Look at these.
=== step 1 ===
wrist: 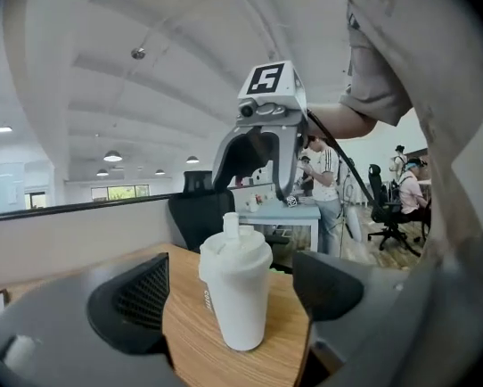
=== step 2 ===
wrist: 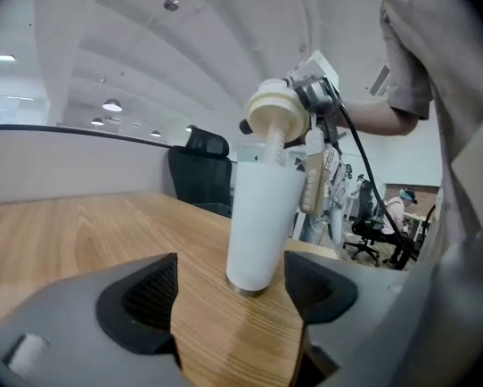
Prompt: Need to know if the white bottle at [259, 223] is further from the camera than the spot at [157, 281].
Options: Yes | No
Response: Yes

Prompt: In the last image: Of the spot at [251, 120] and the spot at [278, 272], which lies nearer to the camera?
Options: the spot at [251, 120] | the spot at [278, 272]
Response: the spot at [251, 120]

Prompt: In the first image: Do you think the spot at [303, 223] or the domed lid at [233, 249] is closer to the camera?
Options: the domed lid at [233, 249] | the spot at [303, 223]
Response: the domed lid at [233, 249]

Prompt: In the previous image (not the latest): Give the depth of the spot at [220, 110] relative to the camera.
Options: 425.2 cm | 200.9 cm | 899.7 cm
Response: 425.2 cm

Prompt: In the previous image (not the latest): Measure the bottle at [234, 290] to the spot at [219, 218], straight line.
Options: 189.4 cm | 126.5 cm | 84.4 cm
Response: 84.4 cm

